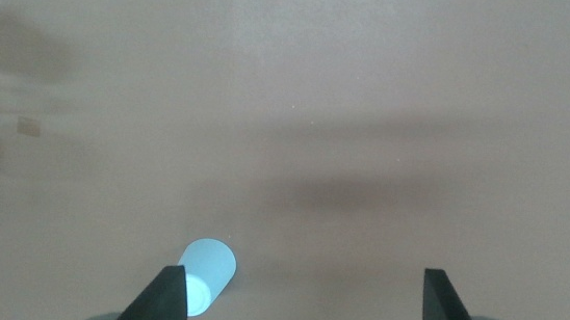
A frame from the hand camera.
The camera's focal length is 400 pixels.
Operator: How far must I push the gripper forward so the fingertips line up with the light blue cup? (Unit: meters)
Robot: 0.341 meters
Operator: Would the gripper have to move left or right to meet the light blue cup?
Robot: Left
